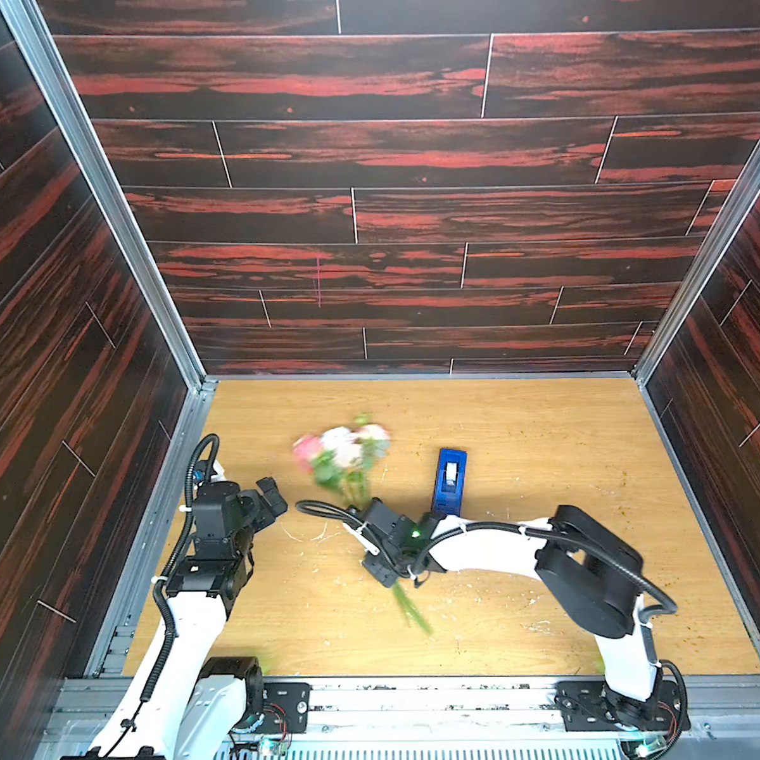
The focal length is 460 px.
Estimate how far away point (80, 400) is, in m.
0.816
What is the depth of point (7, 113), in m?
0.668
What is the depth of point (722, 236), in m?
0.924
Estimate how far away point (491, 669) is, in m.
0.793
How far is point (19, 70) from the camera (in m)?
0.704
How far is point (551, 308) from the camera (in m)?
1.082
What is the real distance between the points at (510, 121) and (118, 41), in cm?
62.0
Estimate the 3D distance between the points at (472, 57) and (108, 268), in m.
0.746
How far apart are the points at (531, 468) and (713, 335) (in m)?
0.461
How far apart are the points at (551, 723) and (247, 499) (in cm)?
59.8
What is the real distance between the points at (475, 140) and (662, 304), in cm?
59.8
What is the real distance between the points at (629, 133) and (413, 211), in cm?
38.7
